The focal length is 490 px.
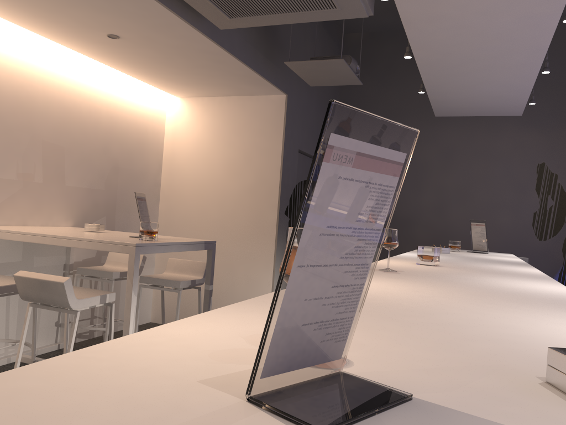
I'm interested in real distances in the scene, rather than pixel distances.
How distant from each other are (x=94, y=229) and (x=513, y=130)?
16.7 feet

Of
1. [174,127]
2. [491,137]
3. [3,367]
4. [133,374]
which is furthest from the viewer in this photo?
[491,137]

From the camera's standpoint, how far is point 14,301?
13.0ft

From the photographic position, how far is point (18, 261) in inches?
156

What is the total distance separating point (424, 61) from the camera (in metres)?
3.80

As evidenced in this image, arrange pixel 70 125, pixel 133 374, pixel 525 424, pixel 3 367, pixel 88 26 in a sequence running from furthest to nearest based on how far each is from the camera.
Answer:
pixel 70 125
pixel 3 367
pixel 88 26
pixel 133 374
pixel 525 424

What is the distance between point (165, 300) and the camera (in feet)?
18.4

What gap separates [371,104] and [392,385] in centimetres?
652

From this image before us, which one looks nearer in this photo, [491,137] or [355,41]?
[491,137]

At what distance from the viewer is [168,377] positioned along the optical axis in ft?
2.02

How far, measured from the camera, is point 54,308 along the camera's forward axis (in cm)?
296

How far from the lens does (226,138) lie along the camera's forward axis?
5.39 m

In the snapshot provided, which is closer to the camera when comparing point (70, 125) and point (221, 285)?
point (70, 125)

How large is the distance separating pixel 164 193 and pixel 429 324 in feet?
16.1

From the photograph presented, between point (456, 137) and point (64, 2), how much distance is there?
4.91m

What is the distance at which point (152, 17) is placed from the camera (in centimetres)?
332

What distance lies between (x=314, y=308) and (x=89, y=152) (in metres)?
4.49

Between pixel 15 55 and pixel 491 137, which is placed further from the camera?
pixel 491 137

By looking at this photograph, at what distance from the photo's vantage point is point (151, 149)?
18.0 ft

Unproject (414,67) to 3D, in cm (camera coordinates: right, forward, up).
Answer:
(179, 664, 196)

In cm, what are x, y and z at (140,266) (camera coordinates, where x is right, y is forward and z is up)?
(-130, 448, -49)

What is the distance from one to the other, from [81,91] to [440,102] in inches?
137

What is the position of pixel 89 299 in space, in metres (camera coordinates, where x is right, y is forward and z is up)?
(-1.17, 2.98, -0.53)
